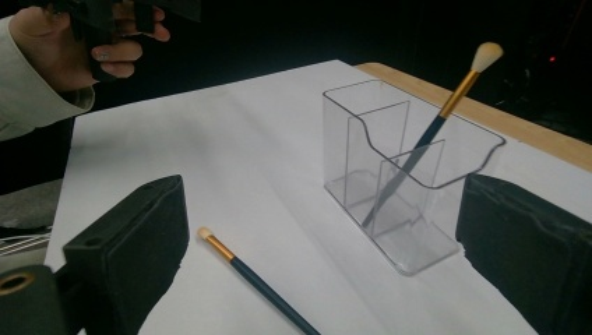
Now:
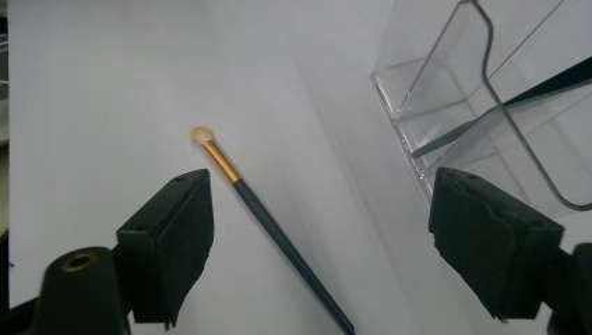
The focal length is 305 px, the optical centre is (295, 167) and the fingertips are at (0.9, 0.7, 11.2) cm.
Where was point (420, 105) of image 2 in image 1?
[359, 195]
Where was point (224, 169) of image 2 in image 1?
[221, 252]
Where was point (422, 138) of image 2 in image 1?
[365, 214]
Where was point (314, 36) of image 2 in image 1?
[282, 170]
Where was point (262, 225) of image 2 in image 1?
[255, 286]
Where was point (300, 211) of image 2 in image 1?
[285, 275]
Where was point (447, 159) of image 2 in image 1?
[382, 219]
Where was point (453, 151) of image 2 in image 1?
[383, 213]
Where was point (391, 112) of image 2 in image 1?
[342, 204]
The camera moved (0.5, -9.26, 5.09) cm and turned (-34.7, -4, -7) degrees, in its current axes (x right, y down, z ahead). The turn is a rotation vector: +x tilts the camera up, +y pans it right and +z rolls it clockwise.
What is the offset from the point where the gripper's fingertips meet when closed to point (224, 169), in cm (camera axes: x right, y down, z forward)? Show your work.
Same point in image 1: (221, 252)
Lens distortion: small
Corrected for the turn = (221, 252) rotated by (34.7, 4, 7) degrees = (244, 53)
Shift in y = 53 - 169 = -116 px
Pixels from centre = 53 - 167 = -114 px
Depth = (focal length * move down - pixels from centre * move ahead) / shift = (305 * (-9.26) - (-114) * 5.09) / (-116) = (-2824.3 - (-580.26)) / (-116) = -2244.04 / (-116) = 19.3 cm
Right of the camera = (x - centre x) * depth / focal length = (224 - 295) * 19.3 / 305 = -4.5 cm
Down from the camera = (y - centre y) * depth / focal length = (169 - 167) * 19.3 / 305 = 0.1 cm
Offset = (right, down, depth) - fingertips = (-4.5, 0.1, 19.3) - (0.9, 0.7, 11.2) = (-5.4, -0.6, 8.1) cm
Would the fingertips close on that exact spot? no
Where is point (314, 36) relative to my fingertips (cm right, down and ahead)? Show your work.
Same point in image 1: (282, 170)
Lens distortion: small
Corrected for the turn = (282, 170) rotated by (34.7, 4, 7) degrees = (316, -40)
Shift in y = -40 - 36 = -76 px
Pixels from centre = -40 - 167 = -207 px
Depth = (focal length * move down - pixels from centre * move ahead) / shift = (305 * (-9.26) - (-207) * 5.09) / (-76) = (-2824.3 - (-1053.63)) / (-76) = -1770.67 / (-76) = 23.3 cm
Right of the camera = (x - centre x) * depth / focal length = (314 - 295) * 23.3 / 305 = 1.5 cm
Down from the camera = (y - centre y) * depth / focal length = (36 - 167) * 23.3 / 305 = -10.0 cm
Offset = (right, down, depth) - fingertips = (1.5, -10.0, 23.3) - (0.9, 0.7, 11.2) = (0.6, -10.7, 12.1) cm
Would the fingertips close on that exact spot? no
